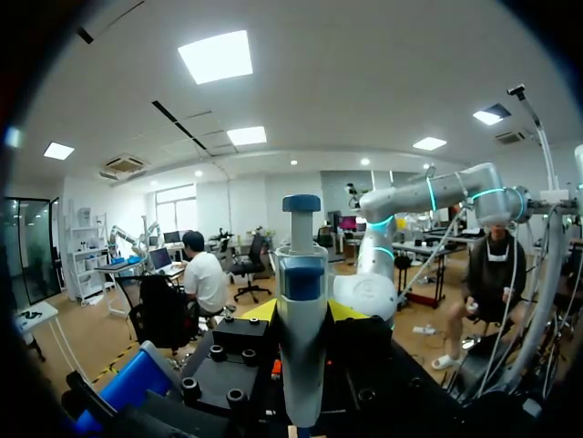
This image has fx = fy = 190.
I'd like the distance from the camera to the point at 260,153. No need to be exact. Tell me briefly. -> Maybe 361cm.
How far is the point at 153,217 from where the picture was taken? No need to be exact. Tell me briefly. -> 475cm or so.
depth from camera for the point at 296,82
No need to be exact. Tell me briefly. -> 167cm, roughly.
Let me know the depth of the point at 189,276. No need to be exact. Tell me briefly. -> Maybe 151cm.
I'd like the distance from the camera to the point at 344,227. No need to be exact. Answer in a sentence. -> That's 530cm.
Given the point at 430,328 and the point at 290,170, return the one farther from the camera. Answer in a sentence. -> That would be the point at 290,170.
Measure the point at 189,276 to the point at 296,82, straight line. No need to be exact. Answer in a sentence. -> My estimate is 224cm.
